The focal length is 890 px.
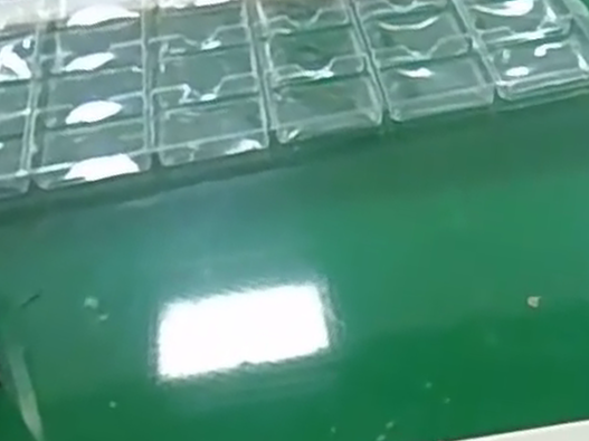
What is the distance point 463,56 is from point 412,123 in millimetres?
78

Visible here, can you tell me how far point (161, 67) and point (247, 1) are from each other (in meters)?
0.088

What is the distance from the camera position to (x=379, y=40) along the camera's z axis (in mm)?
614

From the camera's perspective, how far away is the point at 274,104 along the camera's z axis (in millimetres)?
572

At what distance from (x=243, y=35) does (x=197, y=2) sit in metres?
0.057

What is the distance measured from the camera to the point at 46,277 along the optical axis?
0.494 metres

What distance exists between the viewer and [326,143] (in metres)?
0.547

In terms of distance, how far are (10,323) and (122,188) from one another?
104mm

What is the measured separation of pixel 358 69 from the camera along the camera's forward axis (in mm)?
585

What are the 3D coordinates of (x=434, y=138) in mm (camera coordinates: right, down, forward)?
(85, -50, 535)

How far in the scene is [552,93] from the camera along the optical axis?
0.546 metres

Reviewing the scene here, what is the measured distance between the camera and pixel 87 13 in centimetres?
68.7

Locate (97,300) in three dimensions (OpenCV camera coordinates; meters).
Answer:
(-0.099, 0.041, 0.479)

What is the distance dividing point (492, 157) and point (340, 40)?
170 millimetres

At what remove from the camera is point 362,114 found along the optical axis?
55.1 centimetres

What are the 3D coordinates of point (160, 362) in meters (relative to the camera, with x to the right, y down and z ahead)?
(-0.063, 0.068, 0.440)

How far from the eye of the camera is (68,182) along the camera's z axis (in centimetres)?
55.1
